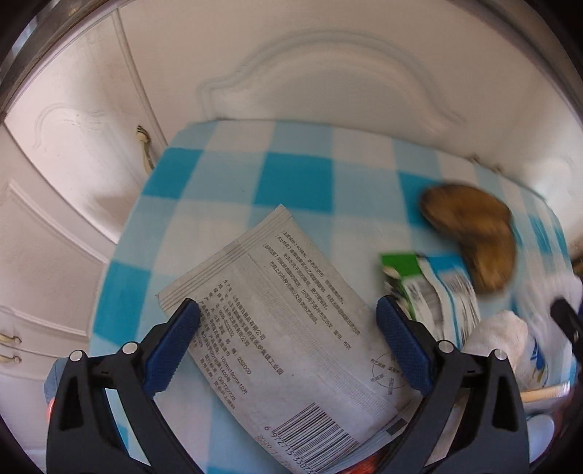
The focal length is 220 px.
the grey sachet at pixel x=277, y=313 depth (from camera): 4.8 inches
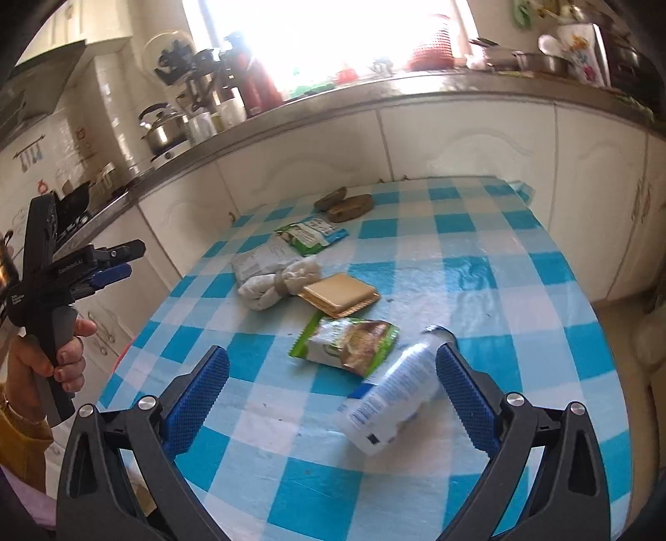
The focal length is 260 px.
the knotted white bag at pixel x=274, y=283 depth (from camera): 10.7 inches
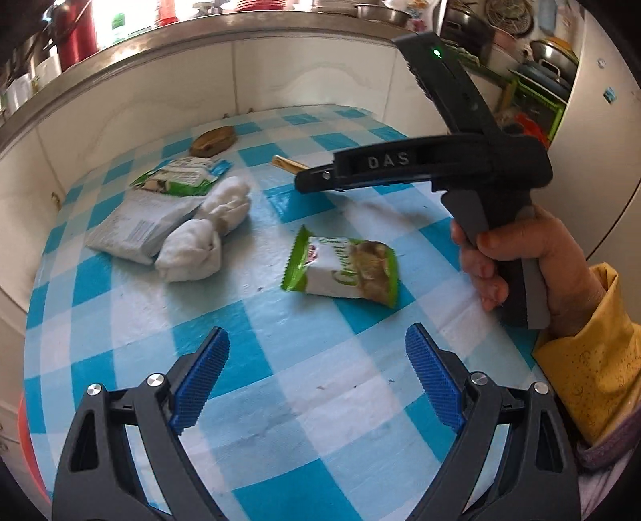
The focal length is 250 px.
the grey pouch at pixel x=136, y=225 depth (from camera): 6.8 inches
